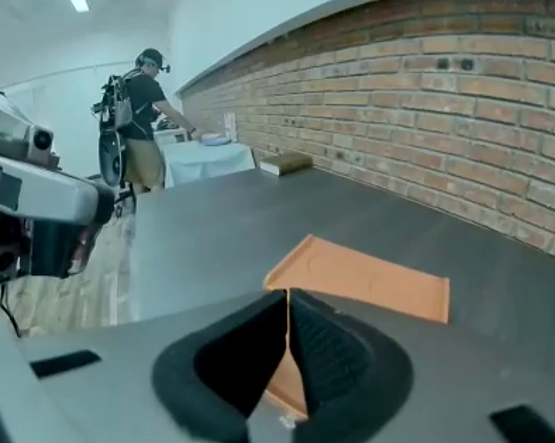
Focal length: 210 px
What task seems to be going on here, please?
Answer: Handling an orange tray-like object
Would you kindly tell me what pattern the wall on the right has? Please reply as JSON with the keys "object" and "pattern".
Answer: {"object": "wall", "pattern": "rows of bricks"}
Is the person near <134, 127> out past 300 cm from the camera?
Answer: No
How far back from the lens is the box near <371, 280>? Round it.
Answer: ~30 cm
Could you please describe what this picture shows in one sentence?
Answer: A black gripper is held over an orange, flat, tray-like object on a dark grey table beside a brick wall, while a person wearing a cap and a backpack stands at another table in the background.
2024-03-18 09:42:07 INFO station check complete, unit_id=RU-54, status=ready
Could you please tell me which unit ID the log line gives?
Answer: RU-54
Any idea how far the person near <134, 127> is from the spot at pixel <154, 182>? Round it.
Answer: ~46 cm
